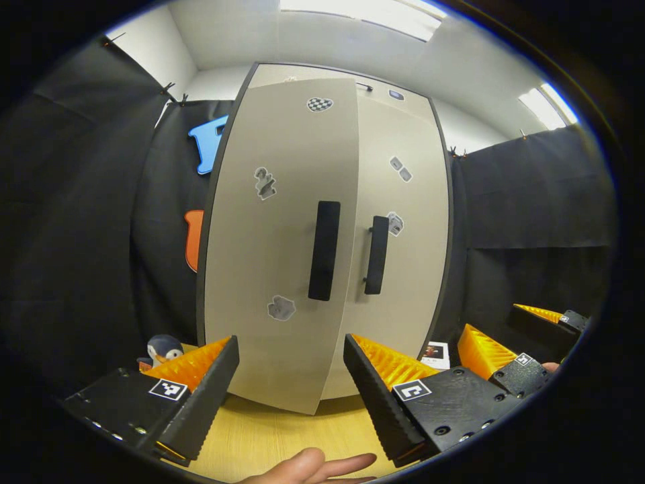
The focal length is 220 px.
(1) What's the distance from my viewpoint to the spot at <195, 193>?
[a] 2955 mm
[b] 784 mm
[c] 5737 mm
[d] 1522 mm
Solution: b
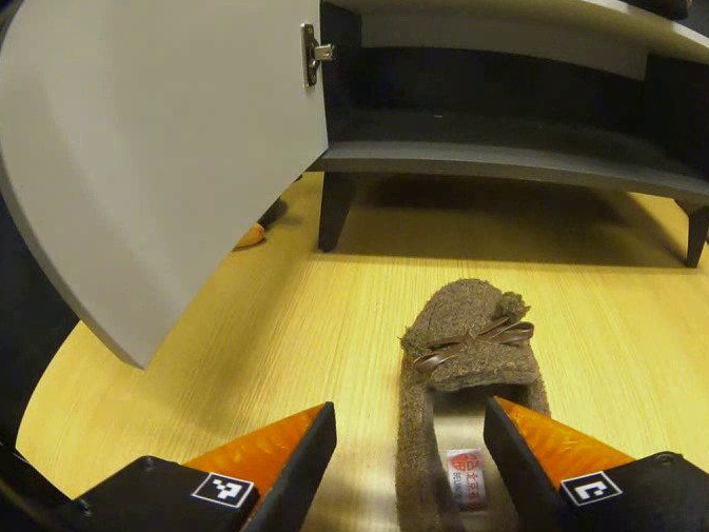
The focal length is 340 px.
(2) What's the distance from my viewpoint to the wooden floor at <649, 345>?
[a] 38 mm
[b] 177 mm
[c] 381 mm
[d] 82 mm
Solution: b
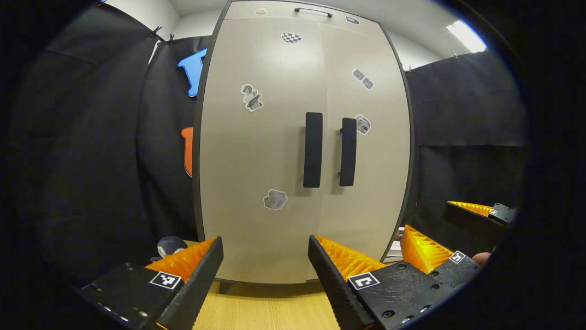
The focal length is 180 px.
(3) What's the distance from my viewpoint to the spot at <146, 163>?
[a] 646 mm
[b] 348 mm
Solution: a
